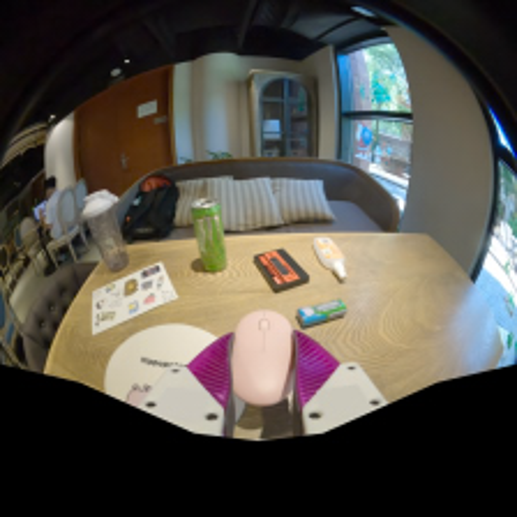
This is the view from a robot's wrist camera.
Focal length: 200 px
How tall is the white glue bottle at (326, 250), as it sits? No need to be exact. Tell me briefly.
The white glue bottle at (326, 250) stands 0.02 meters high.
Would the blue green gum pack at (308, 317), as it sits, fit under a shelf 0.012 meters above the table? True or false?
false
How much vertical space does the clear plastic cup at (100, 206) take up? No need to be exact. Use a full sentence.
In this pose, the height of the clear plastic cup at (100, 206) is 0.20 meters.
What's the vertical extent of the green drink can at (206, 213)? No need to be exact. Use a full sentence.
As it sits, the green drink can at (206, 213) is 0.15 meters tall.
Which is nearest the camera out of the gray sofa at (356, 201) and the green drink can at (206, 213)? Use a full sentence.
In the comparison between the gray sofa at (356, 201) and the green drink can at (206, 213), the closer to the camera is the green drink can.
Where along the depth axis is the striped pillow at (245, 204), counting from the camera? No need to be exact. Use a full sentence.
In camera coordinates, the striped pillow at (245, 204) has a depth of 1.14 meters.
